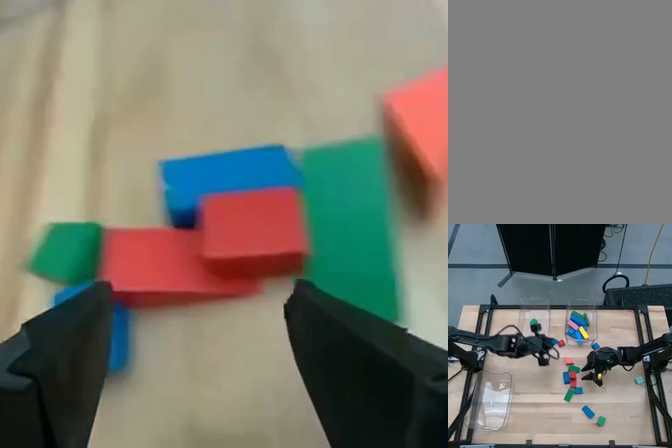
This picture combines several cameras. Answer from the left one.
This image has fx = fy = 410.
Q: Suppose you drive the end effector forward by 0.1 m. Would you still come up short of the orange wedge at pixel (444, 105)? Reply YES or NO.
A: NO
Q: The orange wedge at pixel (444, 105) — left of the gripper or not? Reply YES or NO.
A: NO
